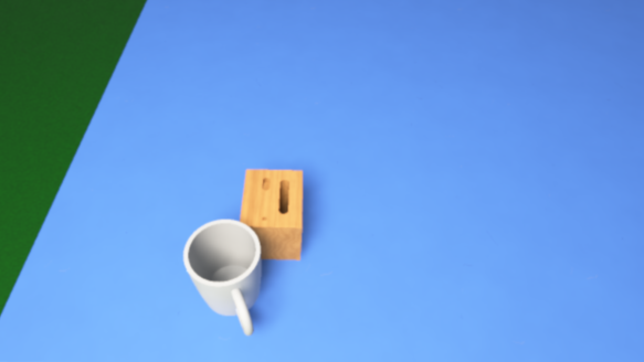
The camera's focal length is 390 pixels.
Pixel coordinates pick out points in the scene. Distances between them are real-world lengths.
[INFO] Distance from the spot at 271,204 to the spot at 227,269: 10 cm
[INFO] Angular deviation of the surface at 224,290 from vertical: 0 degrees
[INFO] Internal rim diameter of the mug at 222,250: 7 cm
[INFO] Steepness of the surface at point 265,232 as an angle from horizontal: 89 degrees
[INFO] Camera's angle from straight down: 40 degrees
